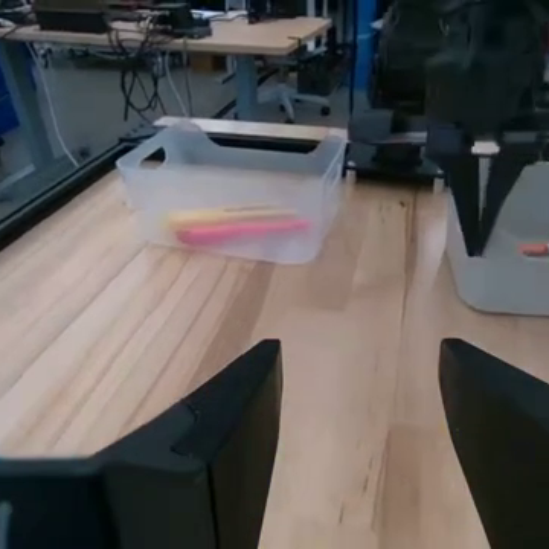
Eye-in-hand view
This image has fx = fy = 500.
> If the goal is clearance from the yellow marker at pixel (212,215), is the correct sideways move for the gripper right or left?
right
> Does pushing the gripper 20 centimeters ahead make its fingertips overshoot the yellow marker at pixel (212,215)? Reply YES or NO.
NO
